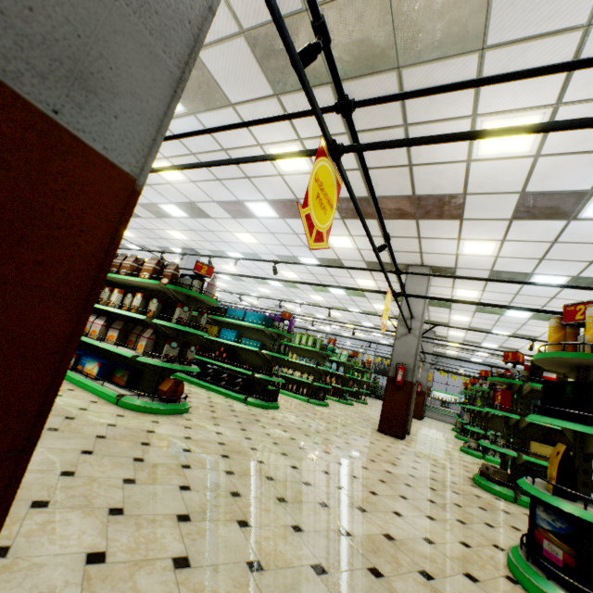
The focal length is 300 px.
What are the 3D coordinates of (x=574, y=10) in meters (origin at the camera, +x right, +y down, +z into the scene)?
(2.61, -2.68, 2.78)

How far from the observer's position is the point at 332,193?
250 centimetres

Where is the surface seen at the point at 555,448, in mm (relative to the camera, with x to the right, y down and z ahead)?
(2544, 1497, 2912)

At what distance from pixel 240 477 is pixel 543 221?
6.82 m

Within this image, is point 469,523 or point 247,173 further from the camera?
point 247,173

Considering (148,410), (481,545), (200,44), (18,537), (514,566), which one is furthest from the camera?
(148,410)

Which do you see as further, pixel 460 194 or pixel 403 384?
pixel 403 384

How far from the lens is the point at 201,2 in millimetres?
811

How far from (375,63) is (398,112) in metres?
0.79

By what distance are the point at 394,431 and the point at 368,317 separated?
1052cm

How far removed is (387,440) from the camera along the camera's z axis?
733cm

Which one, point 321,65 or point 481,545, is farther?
point 321,65

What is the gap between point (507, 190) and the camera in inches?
204

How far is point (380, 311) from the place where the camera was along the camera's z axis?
1602cm

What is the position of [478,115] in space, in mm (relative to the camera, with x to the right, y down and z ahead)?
(2454, -2441, 3996)

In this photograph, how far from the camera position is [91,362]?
5023 mm

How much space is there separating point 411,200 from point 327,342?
22.5 ft

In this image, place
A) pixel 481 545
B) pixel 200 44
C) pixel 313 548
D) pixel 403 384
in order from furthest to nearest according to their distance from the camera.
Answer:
1. pixel 403 384
2. pixel 481 545
3. pixel 313 548
4. pixel 200 44

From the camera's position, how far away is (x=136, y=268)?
5434 millimetres

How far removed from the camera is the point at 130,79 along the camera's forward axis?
0.67 meters

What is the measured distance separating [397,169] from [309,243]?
4.03 metres

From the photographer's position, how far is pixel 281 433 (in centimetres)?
527

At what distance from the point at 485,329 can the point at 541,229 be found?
376 inches
